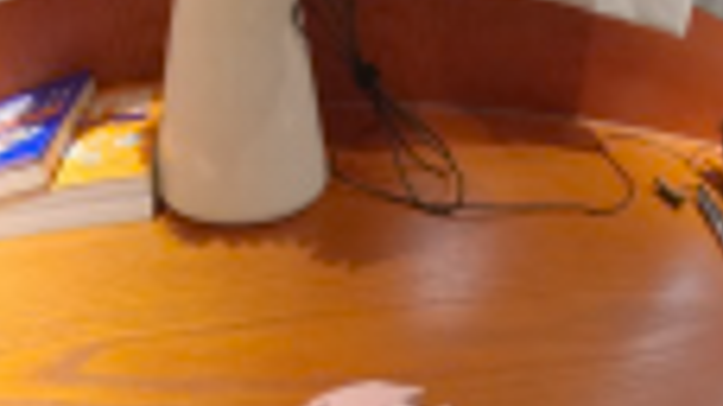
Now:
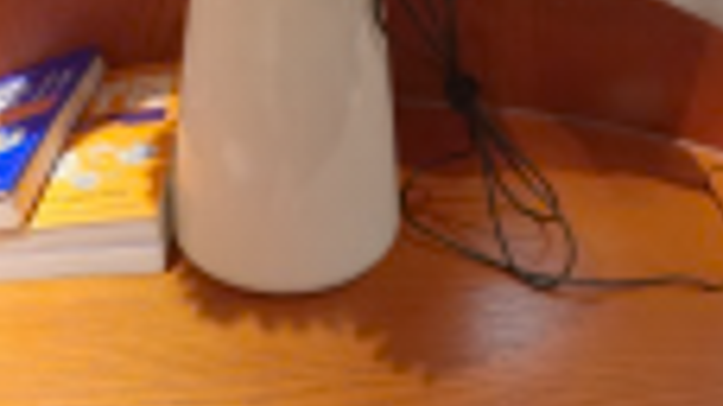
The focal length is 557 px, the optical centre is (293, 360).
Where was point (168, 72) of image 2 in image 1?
[147, 85]
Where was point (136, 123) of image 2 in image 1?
[124, 123]
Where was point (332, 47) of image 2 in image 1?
[268, 45]
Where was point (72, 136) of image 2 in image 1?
[77, 131]
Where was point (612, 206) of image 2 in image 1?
[506, 165]
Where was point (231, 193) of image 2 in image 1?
[202, 151]
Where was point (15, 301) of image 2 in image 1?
[37, 247]
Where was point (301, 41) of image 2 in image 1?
[247, 42]
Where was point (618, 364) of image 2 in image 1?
[505, 259]
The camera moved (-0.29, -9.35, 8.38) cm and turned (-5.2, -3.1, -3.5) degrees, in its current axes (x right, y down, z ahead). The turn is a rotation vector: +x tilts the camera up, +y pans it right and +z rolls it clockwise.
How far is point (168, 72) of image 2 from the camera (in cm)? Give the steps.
Match in image 1: (147, 85)
Lens distortion: too large to triangulate
Estimated depth ≈ 38.1 cm
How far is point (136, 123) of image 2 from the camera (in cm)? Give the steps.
Match in image 1: (124, 123)
Lens distortion: too large to triangulate
Estimated depth ≈ 33.0 cm
